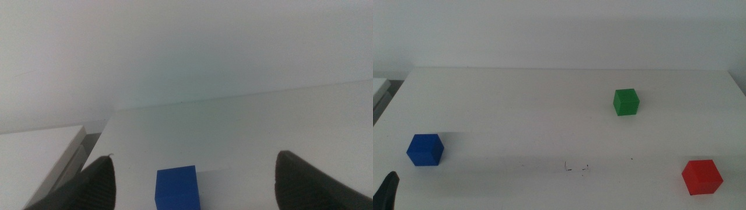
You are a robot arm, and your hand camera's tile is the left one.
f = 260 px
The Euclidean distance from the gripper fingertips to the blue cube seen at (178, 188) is 0.205 m.
